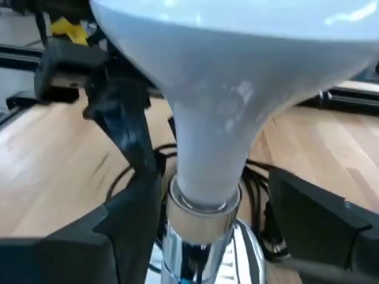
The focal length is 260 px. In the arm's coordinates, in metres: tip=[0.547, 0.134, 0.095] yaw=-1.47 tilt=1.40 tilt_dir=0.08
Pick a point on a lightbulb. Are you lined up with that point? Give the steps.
Lightbulb: pixel (240, 79)
Where the gripper would land if lowered straight down: (202, 269)
Error right in the picture ≈ -0.006 m (measured parallel to the ground, though from here the point appears right of the landing spot)
Error up in the picture ≈ -0.027 m (measured parallel to the ground, though from here the point appears above the landing spot)
Picture right, in the arm's axes = (cos(yaw), sin(yaw)) = (cos(-1.47), sin(-1.47)) = (0.101, -0.995)
Picture up, in the arm's axes = (-sin(yaw), cos(yaw)) = (0.995, 0.101)
Move = error right × picture right + error up × picture up = -0.006 × (0.101, -0.995) + (-0.027) × (0.995, 0.101) = (-0.027, 0.003) m
Target = tip + move = (0.547, 0.134) + (-0.027, 0.003) = (0.520, 0.137) m
Distance to move = √((-0.027)² + 0.003²) = 0.027 m
Lined up (within 0.02 m)? 0.027 ≥ 0.02, so no
